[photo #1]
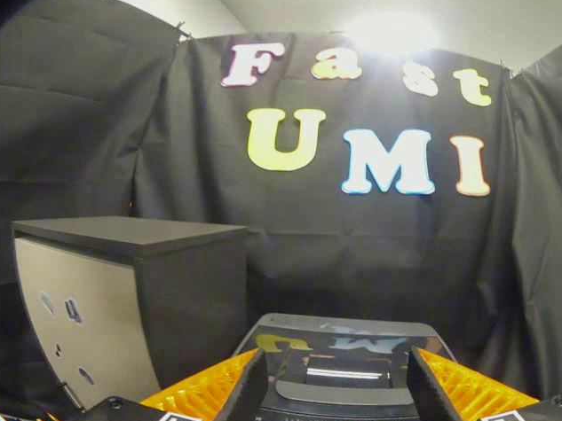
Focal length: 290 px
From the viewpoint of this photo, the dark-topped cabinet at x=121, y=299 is 12.2 inches away.
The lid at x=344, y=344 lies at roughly 18.2 inches from the camera.
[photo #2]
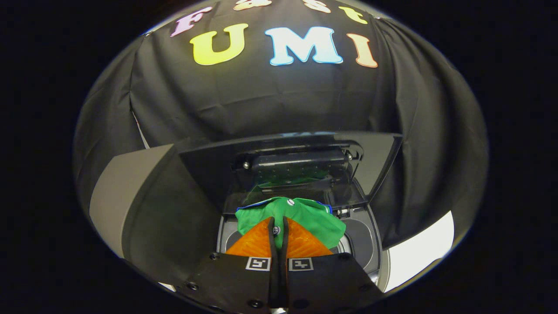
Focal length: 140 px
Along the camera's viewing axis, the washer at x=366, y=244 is 9.5 inches out.
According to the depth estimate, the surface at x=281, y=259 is 2.7 inches from the camera.
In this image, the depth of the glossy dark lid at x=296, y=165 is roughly 7.6 inches.
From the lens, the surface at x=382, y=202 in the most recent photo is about 31.2 inches away.
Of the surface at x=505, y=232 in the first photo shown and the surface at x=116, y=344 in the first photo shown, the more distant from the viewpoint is the surface at x=505, y=232 in the first photo shown.
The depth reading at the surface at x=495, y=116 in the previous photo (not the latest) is 39.9 inches.
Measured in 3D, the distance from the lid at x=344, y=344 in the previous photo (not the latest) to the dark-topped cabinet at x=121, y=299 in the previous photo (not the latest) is 15.0 inches.
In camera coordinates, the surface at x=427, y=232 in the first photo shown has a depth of 39.0 inches.
